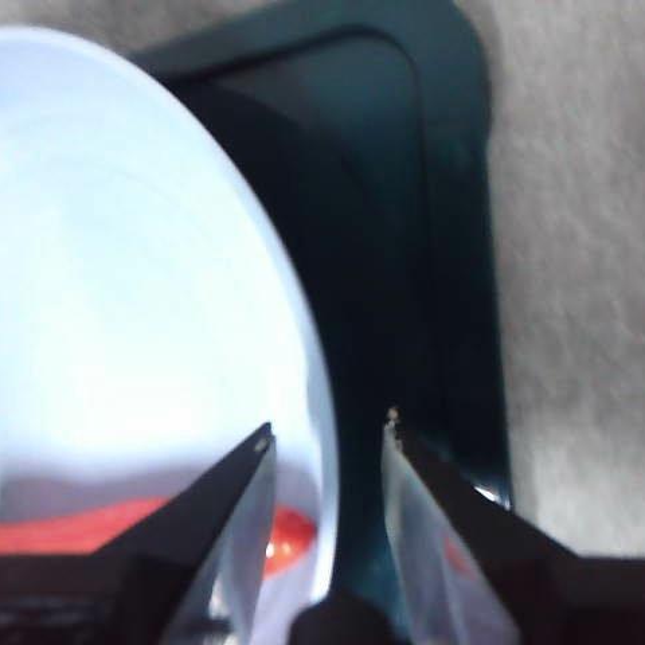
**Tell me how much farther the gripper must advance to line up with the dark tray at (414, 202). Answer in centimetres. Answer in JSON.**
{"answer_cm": 3.0}

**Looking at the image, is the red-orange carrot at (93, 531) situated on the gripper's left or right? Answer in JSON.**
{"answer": "left"}

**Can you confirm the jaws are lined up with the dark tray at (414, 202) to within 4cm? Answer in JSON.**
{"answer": false}

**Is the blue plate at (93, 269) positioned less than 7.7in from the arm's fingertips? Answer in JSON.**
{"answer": true}

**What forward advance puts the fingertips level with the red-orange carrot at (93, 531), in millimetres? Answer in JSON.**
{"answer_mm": 21}

